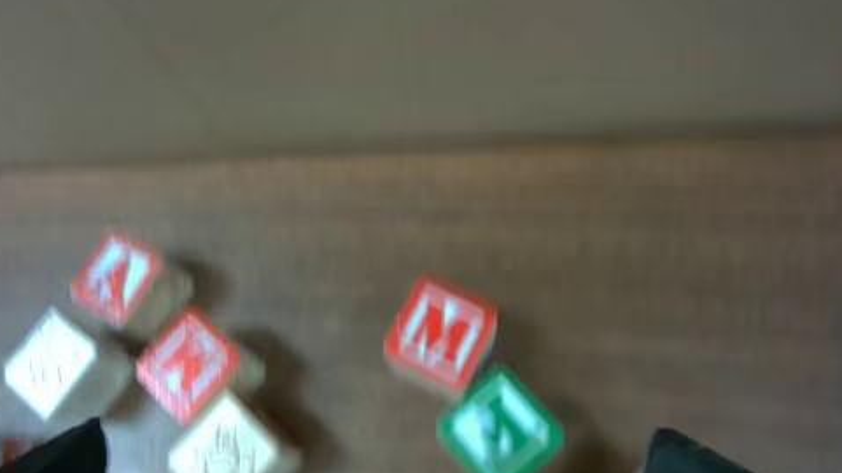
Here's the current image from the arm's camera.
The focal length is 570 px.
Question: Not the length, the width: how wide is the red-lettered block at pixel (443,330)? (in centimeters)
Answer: 3.2cm

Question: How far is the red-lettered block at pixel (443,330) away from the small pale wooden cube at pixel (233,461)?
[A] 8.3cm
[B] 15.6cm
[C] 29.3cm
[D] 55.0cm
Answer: [A]

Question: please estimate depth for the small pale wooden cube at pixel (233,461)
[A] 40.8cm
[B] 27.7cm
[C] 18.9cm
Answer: [C]

